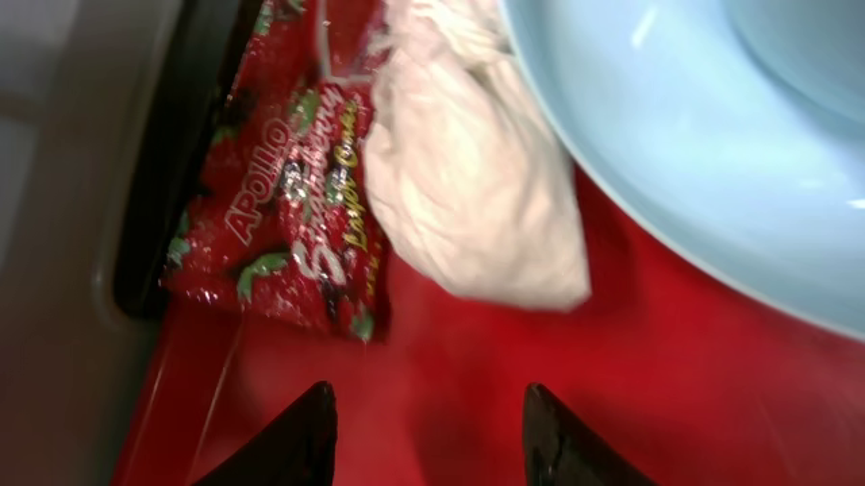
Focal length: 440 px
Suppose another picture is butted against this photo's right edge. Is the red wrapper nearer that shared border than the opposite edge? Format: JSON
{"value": "no"}
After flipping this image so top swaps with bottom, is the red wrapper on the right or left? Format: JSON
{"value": "left"}
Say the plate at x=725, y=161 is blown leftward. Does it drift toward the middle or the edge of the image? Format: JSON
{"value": "the middle"}
